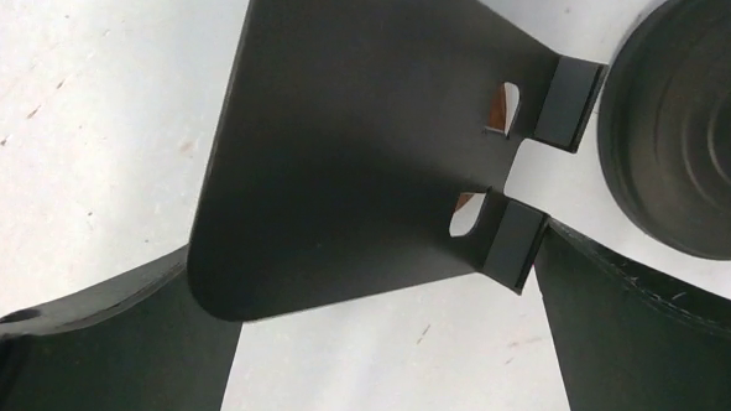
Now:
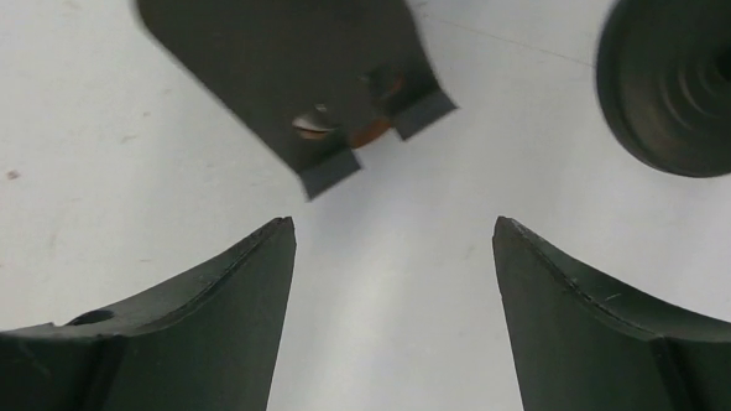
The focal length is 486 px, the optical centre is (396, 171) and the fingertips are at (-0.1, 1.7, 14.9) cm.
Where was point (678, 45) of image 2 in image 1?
[709, 98]
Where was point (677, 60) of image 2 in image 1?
[707, 119]
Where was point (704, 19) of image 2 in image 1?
out of view
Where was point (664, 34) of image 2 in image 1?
[693, 82]
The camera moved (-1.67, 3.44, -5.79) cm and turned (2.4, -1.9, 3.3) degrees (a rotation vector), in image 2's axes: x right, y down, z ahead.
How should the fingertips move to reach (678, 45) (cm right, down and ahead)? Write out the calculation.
Match in image 1: (709, 98)
Lens distortion: small
Without the rotation = (709, 98) rotated by (-2.4, 1.9, -3.3) degrees = (726, 99)
Parallax in y = 99 - 45 = 54 px
Pixels from centre = 99 - 171 = -72 px
Depth = (focal length × move down - pixels from centre × move ahead) / parallax = (486 × 3.44 - (-72) × (-5.79)) / 54 = (1671.84 - 416.88) / 54 = 1254.96 / 54 = 23.2 cm
Right of the camera ≈ 13.7 cm
Down from the camera ≈ -6.1 cm
Offset = (right, down, depth) - fingertips = (13.7, -6.1, 23.2) - (-0.1, 1.7, 14.9) = (13.8, -7.8, 8.3) cm
Between the fingers? no
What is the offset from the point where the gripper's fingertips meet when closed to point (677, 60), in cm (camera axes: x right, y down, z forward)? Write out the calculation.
Match in image 1: (707, 119)
Lens distortion: small
Without the rotation = (707, 119) rotated by (-2.4, 1.9, -3.3) degrees = (726, 120)
Parallax in y = 120 - 60 = 60 px
Pixels from centre = 120 - 171 = -51 px
Depth = (focal length × move down - pixels from centre × move ahead) / parallax = (486 × 3.44 - (-51) × (-5.79)) / 60 = (1671.84 - 295.29) / 60 = 1376.55 / 60 = 22.9 cm
Right of the camera ≈ 13.4 cm
Down from the camera ≈ -5.4 cm
Offset = (right, down, depth) - fingertips = (13.4, -5.4, 22.9) - (-0.1, 1.7, 14.9) = (13.5, -7.1, 8.0) cm
Between the fingers? no
